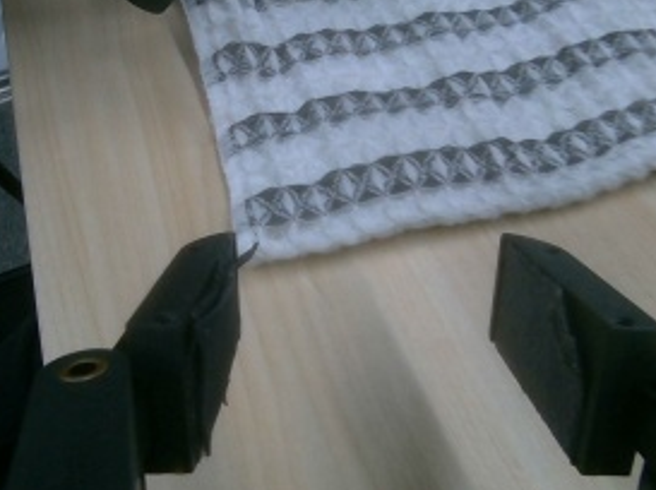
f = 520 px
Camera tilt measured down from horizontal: 61°
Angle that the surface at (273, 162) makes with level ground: 1°
